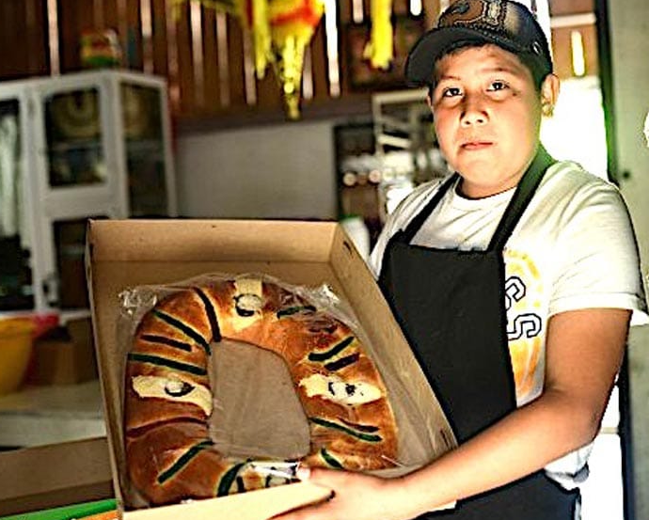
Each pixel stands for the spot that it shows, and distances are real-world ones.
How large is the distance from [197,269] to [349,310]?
0.21 metres

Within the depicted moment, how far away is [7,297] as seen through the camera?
5.71m

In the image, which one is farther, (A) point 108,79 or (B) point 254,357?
(A) point 108,79

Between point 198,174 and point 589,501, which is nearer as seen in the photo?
point 589,501

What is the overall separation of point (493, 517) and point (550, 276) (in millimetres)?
325

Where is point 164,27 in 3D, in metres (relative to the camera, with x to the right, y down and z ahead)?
(-0.91, -1.32, 5.61)

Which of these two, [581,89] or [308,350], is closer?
[308,350]

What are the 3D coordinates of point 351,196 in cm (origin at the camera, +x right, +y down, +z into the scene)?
(14, -33, 504)

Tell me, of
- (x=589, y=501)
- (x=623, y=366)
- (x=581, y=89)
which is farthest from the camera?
(x=581, y=89)

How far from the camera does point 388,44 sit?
159 inches

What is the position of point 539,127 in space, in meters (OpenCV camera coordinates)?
(0.28, -0.17, 1.27)

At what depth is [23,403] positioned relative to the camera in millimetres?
2694

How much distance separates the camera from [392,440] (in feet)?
3.55

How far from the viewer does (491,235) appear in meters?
1.28

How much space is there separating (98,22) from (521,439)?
528 cm

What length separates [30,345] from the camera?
301 cm

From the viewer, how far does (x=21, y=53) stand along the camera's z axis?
610cm

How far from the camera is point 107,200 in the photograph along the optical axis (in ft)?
17.2

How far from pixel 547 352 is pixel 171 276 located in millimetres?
487

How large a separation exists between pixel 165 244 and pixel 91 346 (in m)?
1.94

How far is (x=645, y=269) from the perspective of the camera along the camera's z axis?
1.97m

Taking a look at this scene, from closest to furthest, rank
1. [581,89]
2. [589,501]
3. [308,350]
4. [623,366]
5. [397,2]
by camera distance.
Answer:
[308,350] < [623,366] < [589,501] < [581,89] < [397,2]

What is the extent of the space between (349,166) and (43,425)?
2.79 meters
